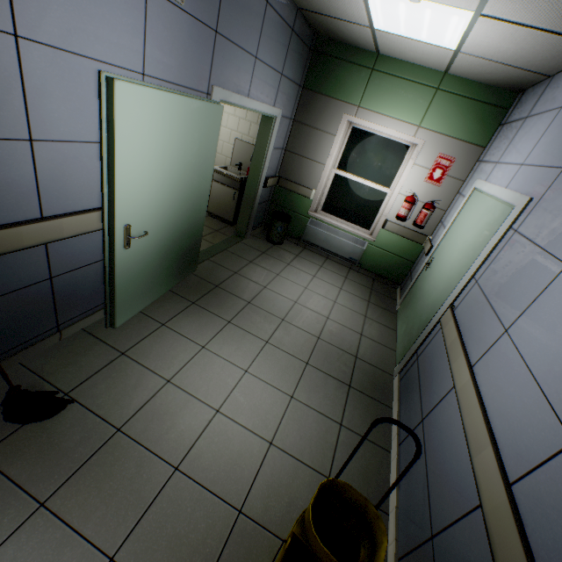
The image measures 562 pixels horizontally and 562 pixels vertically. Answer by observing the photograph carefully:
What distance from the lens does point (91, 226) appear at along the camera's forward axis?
2.19 meters

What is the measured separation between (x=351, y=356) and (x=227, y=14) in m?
3.70

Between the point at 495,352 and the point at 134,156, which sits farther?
the point at 134,156

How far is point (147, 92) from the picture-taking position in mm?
1925

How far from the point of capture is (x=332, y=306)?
4.23 meters

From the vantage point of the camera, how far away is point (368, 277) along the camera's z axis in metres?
5.52

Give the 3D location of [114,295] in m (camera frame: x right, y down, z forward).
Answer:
(-1.46, 0.13, 2.47)

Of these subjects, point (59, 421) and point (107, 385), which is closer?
point (59, 421)

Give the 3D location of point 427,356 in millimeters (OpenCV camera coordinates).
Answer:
(1421, 730, 2730)

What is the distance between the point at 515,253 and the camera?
208 cm

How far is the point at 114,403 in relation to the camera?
213cm

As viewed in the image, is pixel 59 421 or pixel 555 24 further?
pixel 555 24

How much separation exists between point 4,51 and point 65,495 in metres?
2.39

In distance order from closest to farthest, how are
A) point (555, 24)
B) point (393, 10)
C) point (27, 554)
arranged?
point (27, 554) → point (555, 24) → point (393, 10)

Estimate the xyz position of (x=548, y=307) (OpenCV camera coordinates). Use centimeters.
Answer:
(144, 14, 152)

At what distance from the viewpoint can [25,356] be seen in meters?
2.19

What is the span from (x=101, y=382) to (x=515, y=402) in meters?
2.75

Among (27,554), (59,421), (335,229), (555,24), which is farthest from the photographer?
(335,229)

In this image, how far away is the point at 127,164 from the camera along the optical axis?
2.02m

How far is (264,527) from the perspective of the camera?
177 centimetres

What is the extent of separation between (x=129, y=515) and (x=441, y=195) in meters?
5.33

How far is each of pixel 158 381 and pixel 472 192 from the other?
4288mm

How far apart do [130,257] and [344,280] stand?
361 cm
